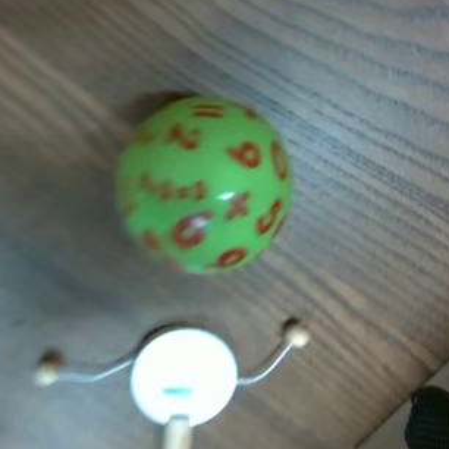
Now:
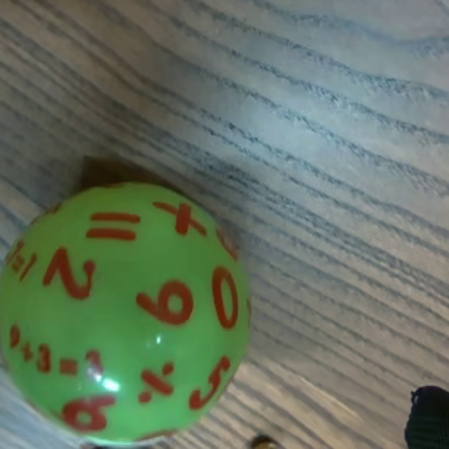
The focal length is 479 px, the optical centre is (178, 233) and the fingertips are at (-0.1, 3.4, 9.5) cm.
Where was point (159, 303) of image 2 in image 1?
[240, 153]
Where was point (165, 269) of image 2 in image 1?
[243, 134]
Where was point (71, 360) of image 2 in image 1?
[183, 188]
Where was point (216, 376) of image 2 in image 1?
[273, 210]
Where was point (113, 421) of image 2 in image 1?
[207, 237]
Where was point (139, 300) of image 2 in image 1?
[228, 150]
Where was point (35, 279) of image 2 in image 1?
[159, 142]
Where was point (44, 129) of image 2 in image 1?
[141, 71]
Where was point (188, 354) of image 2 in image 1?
[258, 188]
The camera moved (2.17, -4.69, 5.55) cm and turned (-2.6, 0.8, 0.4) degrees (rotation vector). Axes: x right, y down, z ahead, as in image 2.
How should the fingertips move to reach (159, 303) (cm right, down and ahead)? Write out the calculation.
Same point in image 1: (240, 153)
Lens distortion: small
With the camera's turn undone = (240, 153) rotated by (2.6, -0.8, -0.4) degrees = (233, 130)
Shift in y = 130 - 303 = -173 px
Pixels from centre = 130 - 233 = -103 px
Depth = (focal length · move down - pixels from centre · move ahead) / shift = (479 · (-4.69) - (-103) · 5.55) / (-173) = (-2246.51 - (-571.65)) / (-173) = -1674.86 / (-173) = 9.7 cm
Right of the camera = (x - centre x) · depth / focal length = (159 - 178) · 9.7 / 479 = -0.4 cm
Down from the camera = (y - centre y) · depth / focal length = (303 - 233) · 9.7 / 479 = 1.4 cm
From the fingertips = (right, down, depth) - fingertips = (-0.4, 1.4, 9.7) - (-0.1, 3.4, 9.5) = (-0.3, -2.0, 0.2) cm
Would the fingertips close on that exact spot? maybe
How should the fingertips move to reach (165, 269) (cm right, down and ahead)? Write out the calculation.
Same point in image 1: (243, 134)
Lens distortion: small
With the camera's turn undone = (243, 134) rotated by (2.6, -0.8, -0.4) degrees = (236, 111)
Shift in y = 111 - 269 = -158 px
Pixels from centre = 111 - 233 = -122 px
Depth = (focal length · move down - pixels from centre · move ahead) / shift = (479 · (-4.69) - (-122) · 5.55) / (-158) = (-2246.51 - (-677.1)) / (-158) = -1569.41 / (-158) = 9.9 cm
Right of the camera = (x - centre x) · depth / focal length = (165 - 178) · 9.9 / 479 = -0.3 cm
Down from the camera = (y - centre y) · depth / focal length = (269 - 233) · 9.9 / 479 = 0.7 cm
From the fingertips = (right, down, depth) - fingertips = (-0.3, 0.7, 9.9) - (-0.1, 3.4, 9.5) = (-0.2, -2.7, 0.4) cm
Would the fingertips close on that exact spot? no
